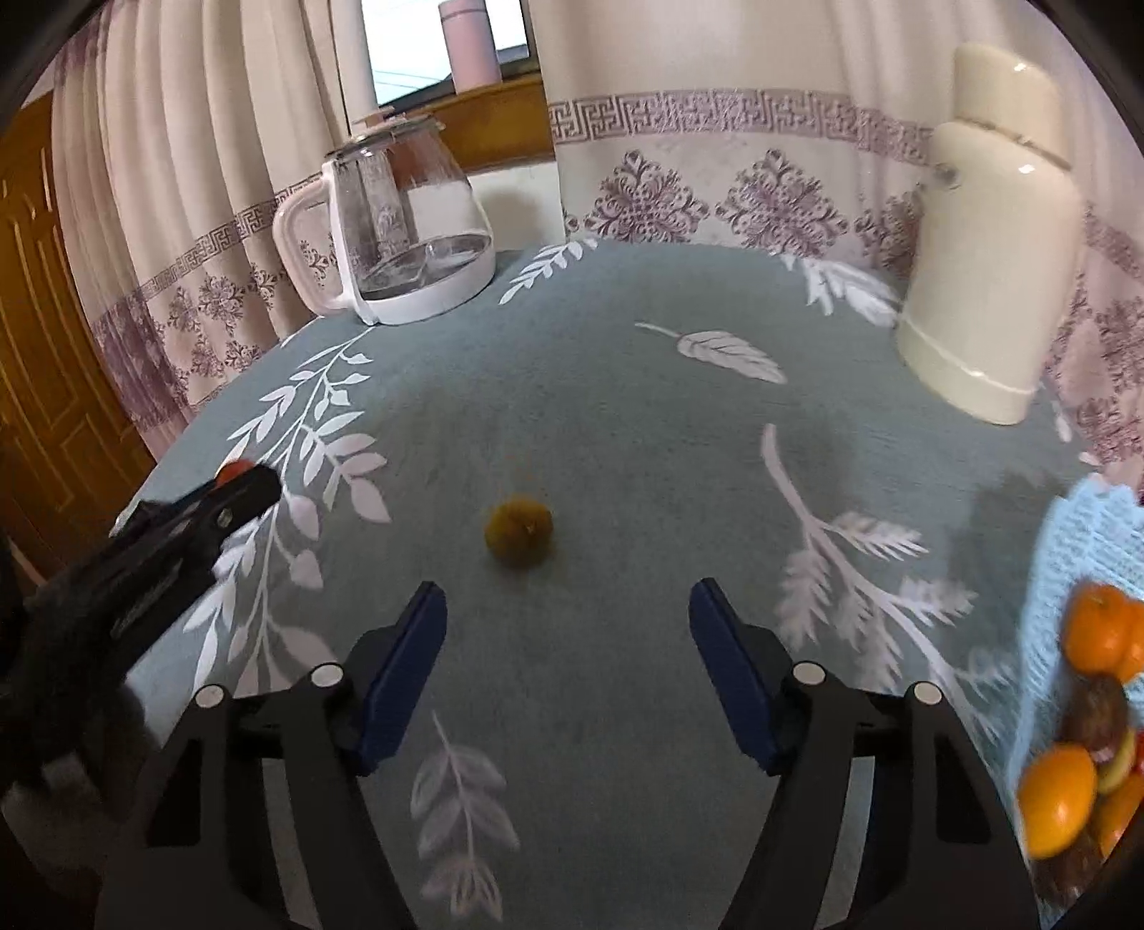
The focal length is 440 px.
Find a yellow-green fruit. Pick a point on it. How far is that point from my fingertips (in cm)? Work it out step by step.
Where the fingertips would meet: pixel (572, 593), depth ≈ 12.9 cm
Yellow-green fruit: pixel (518, 531), depth ≈ 16.8 cm
Ahead = object depth − fingertip depth = 16.8 − 12.9 = 3.9 cm
Right of the fingertips ≈ -2.0 cm
Down from the fingertips ≈ -1.4 cm
Total distance = √(ahead² + right² + down²) = √(3.9² + (-2.0)² + (-1.4)²) = 4.6 cm
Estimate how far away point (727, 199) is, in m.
0.394
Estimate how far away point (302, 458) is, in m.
0.251
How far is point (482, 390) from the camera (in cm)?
26.5
